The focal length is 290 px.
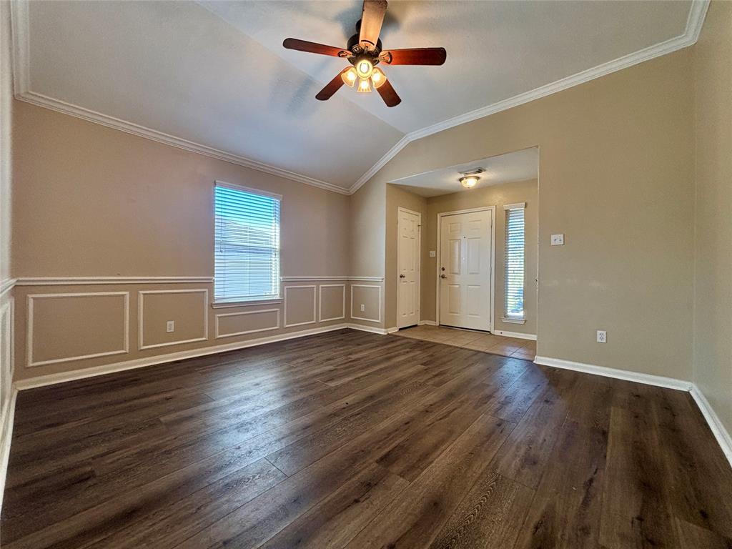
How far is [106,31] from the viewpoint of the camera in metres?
2.30

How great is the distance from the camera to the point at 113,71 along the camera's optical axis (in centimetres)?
255

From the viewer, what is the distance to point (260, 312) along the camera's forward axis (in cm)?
416

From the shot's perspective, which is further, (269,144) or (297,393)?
(269,144)

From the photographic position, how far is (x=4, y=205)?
1.83 meters

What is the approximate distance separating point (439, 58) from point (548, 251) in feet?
7.40

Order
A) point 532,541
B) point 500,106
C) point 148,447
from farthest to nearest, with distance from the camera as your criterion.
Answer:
point 500,106 > point 148,447 > point 532,541

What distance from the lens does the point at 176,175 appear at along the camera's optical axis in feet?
11.0

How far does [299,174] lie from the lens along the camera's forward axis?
4.55 meters

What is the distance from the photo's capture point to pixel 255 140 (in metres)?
3.67

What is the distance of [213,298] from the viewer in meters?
3.69

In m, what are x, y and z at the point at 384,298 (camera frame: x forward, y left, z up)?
(4.85, -0.31, -0.40)

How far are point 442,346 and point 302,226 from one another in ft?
9.27

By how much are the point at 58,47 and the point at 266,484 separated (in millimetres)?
3567

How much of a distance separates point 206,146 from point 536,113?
3.89 meters

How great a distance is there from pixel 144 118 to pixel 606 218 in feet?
15.8

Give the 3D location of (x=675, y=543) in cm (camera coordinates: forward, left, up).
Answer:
(110, -117, -102)

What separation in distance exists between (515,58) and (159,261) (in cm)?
425

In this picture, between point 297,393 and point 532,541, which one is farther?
point 297,393

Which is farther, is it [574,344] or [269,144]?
[269,144]

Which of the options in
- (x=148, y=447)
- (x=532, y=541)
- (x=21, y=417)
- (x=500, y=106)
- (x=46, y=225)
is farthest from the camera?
(x=500, y=106)

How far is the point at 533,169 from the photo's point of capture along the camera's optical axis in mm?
4086

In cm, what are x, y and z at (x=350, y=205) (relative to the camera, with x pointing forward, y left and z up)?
(542, 29, 129)
